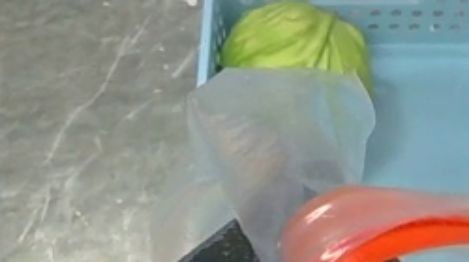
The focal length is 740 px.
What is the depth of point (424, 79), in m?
0.528
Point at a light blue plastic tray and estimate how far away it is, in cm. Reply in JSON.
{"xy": [468, 124], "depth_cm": 51.1}
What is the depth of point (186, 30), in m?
0.544
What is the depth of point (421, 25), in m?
0.523
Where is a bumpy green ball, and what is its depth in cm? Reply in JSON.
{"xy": [280, 34], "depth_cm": 43.7}
